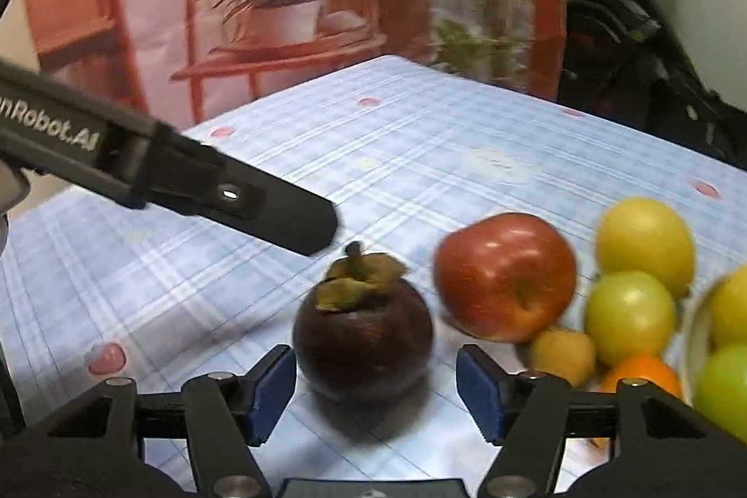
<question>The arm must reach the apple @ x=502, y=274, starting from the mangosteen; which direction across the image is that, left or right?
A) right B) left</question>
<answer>A) right</answer>
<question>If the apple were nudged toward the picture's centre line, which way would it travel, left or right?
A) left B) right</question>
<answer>A) left</answer>
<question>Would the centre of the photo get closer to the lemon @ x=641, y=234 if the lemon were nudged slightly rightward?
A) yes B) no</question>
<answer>B) no</answer>
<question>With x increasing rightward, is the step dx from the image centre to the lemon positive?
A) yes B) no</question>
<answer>A) yes</answer>
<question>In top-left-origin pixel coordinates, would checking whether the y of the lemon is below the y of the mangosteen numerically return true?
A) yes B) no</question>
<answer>A) yes</answer>
